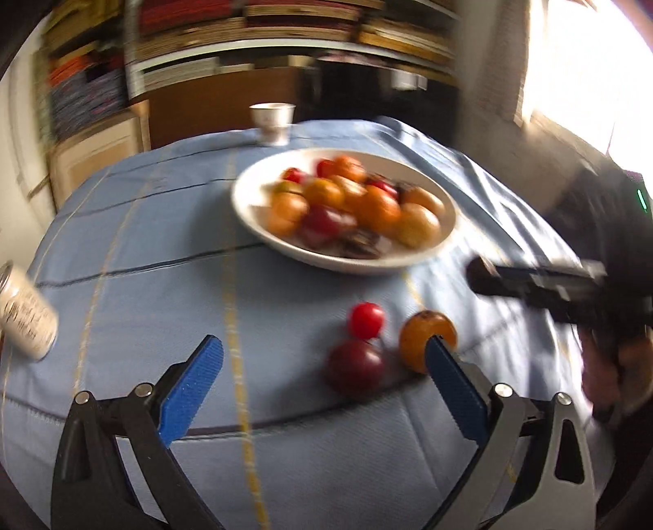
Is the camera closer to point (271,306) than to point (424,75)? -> yes
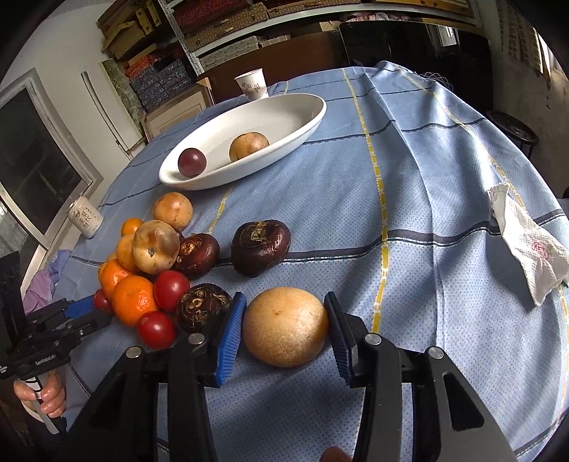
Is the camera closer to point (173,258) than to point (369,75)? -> yes
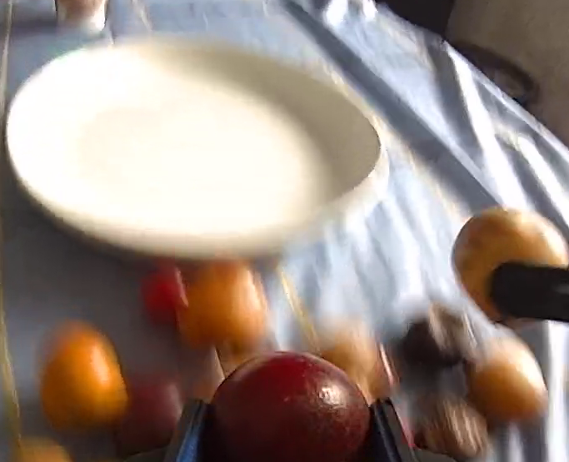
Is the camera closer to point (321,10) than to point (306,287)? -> no
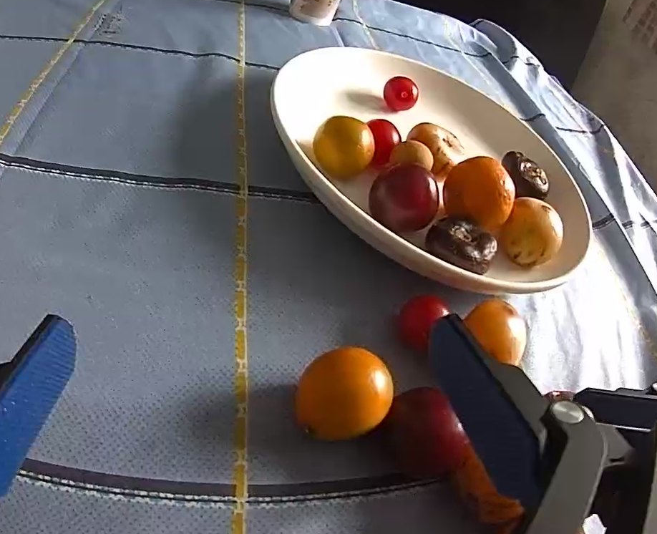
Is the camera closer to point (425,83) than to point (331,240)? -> no
